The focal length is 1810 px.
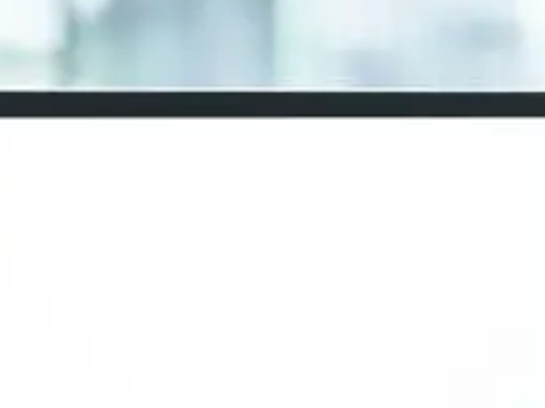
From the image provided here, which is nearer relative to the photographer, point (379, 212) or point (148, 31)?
point (379, 212)

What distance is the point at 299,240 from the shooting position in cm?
124

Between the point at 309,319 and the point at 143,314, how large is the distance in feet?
0.37

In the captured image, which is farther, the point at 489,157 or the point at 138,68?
the point at 138,68

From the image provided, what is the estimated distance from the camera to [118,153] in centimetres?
124

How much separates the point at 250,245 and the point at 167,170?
76mm

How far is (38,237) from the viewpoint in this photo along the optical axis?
4.02 ft

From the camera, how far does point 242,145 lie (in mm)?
1246

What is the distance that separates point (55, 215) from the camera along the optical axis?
123 cm

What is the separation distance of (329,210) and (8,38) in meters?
2.57

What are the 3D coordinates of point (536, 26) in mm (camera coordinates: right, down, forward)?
(543, -366, 3747)

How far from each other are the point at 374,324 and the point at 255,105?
0.56ft

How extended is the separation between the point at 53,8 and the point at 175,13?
25cm

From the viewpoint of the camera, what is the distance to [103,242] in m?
1.24

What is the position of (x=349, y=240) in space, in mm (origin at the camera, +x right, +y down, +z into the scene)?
(53, 25, 1238)

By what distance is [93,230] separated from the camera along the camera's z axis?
1.23m

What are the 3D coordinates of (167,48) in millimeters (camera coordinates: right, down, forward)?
(-216, -321, 3753)

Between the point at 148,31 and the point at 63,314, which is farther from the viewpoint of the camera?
the point at 148,31

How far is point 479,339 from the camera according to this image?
4.03 feet

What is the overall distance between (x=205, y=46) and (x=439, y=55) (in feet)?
1.58

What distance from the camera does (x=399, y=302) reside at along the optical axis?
1232 millimetres
